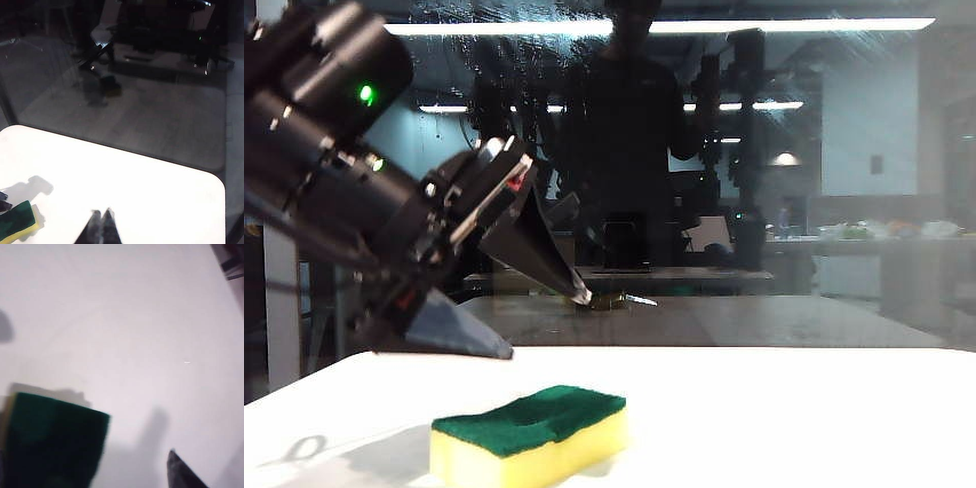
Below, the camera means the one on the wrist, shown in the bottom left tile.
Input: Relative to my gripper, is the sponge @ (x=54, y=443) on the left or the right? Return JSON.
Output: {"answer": "left"}
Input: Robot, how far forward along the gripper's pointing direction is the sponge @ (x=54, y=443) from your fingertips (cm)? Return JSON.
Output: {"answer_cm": 3.7}
